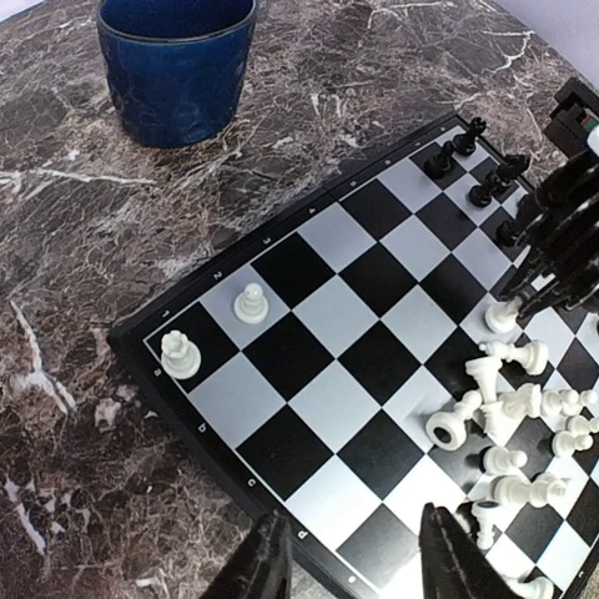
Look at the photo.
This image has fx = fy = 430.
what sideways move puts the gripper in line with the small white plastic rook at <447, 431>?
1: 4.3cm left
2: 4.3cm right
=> 2
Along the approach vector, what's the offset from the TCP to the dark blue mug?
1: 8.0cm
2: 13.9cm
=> 2
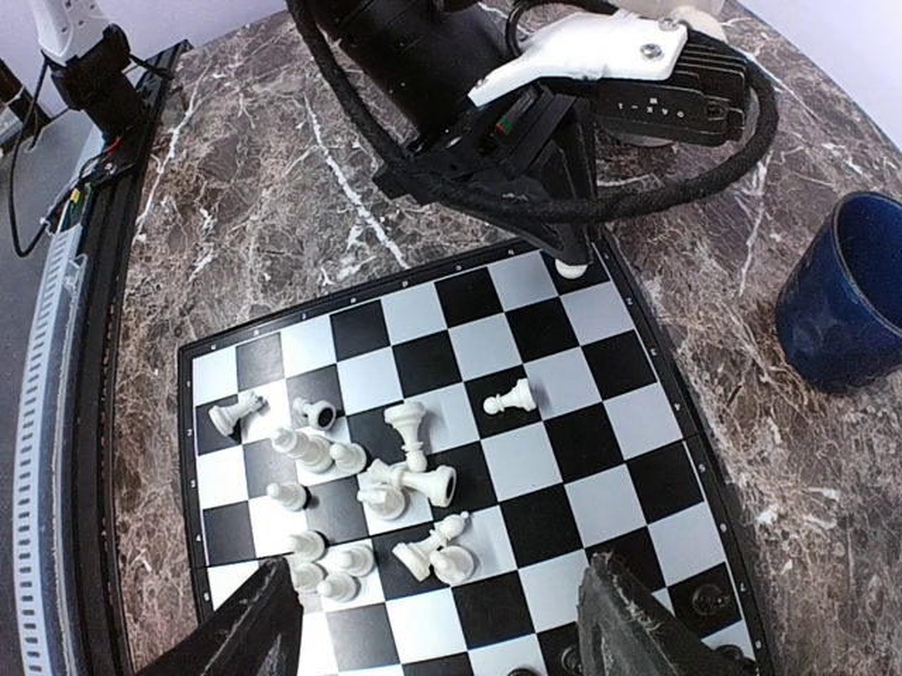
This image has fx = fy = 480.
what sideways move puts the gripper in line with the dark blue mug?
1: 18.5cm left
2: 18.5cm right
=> 2
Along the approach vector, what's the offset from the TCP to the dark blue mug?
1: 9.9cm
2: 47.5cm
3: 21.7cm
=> 1
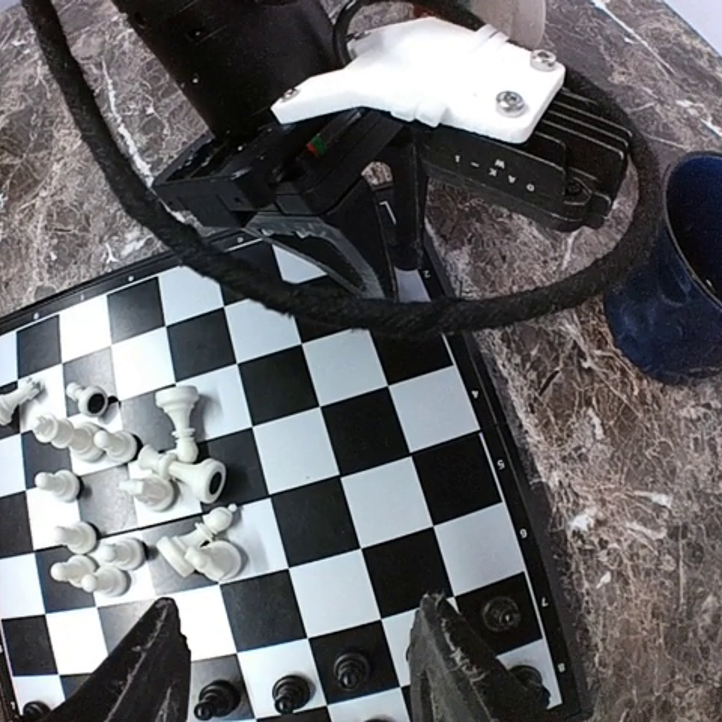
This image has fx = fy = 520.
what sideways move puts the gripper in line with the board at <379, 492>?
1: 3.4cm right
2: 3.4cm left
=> 1
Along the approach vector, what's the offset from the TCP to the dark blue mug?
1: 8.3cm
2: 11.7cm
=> 1
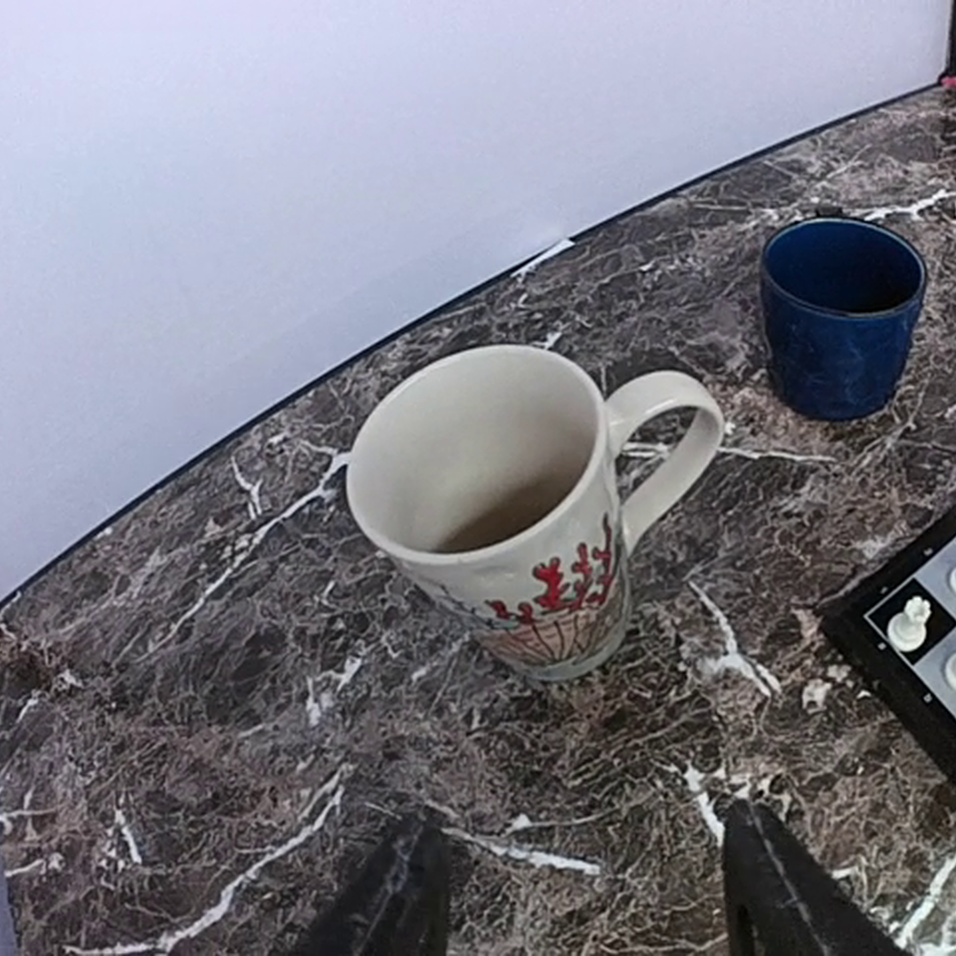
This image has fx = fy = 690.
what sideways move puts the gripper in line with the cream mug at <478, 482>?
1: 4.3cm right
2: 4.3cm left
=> 2
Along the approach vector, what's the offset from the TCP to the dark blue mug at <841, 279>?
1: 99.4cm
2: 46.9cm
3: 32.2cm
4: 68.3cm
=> 3
